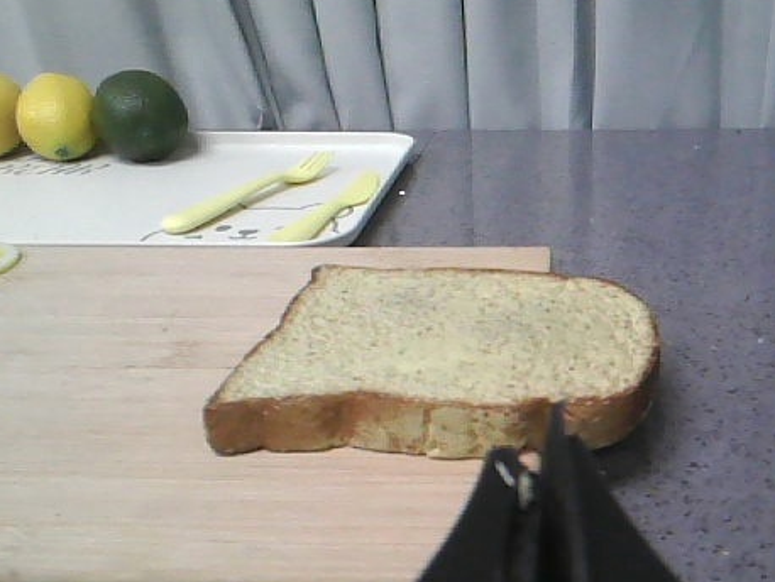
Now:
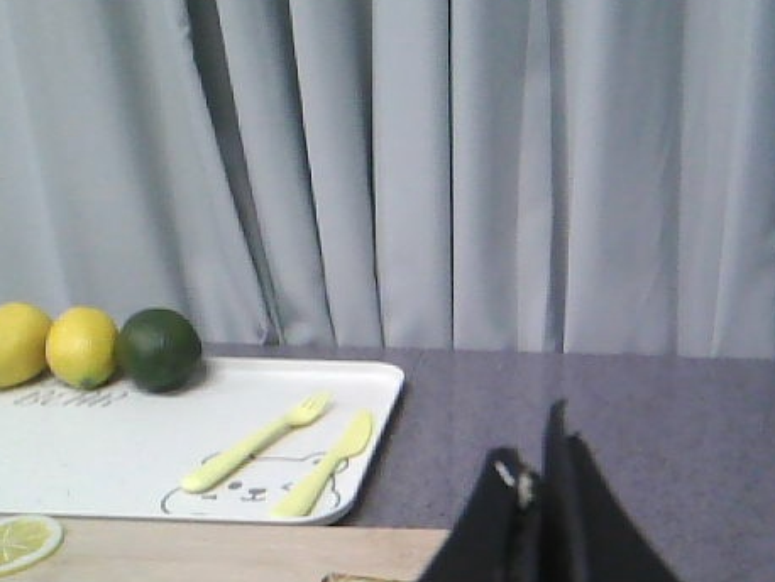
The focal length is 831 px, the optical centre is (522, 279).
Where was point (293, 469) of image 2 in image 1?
[289, 215]
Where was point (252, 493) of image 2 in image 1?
[243, 233]
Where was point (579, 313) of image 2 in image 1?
[610, 80]
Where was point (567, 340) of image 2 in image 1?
[597, 114]
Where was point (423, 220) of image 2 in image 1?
out of view
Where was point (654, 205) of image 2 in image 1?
out of view
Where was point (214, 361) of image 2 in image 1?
[204, 135]
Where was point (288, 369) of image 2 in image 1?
[286, 142]
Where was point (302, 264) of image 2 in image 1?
[296, 34]
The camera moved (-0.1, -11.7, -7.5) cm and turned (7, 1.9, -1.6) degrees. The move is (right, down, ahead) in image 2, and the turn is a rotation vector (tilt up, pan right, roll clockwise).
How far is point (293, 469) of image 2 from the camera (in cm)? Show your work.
Same point in image 1: (289, 215)
Lens distortion: small
Without the rotation = (289, 215) rotated by (-7, -1.9, 1.6) degrees = (260, 310)
Parallax in y = 310 - 469 = -159 px
Pixels from centre = 310 - 279 = 31 px
Depth = (focal length * move down - pixels from centre * move ahead) / parallax = (831 * (-11.7) - 31 * (-7.5)) / (-159) = (-9722.7 - (-232.5)) / (-159) = -9490.2 / (-159) = 59.7 cm
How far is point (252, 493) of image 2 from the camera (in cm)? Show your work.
Same point in image 1: (243, 233)
Lens distortion: small
Without the rotation = (243, 233) rotated by (-7, -1.9, 1.6) degrees = (212, 326)
Parallax in y = 326 - 493 = -167 px
Pixels from centre = 326 - 279 = 47 px
Depth = (focal length * move down - pixels from centre * move ahead) / parallax = (831 * (-11.7) - 47 * (-7.5)) / (-167) = (-9722.7 - (-352.5)) / (-167) = -9370.2 / (-167) = 56.1 cm
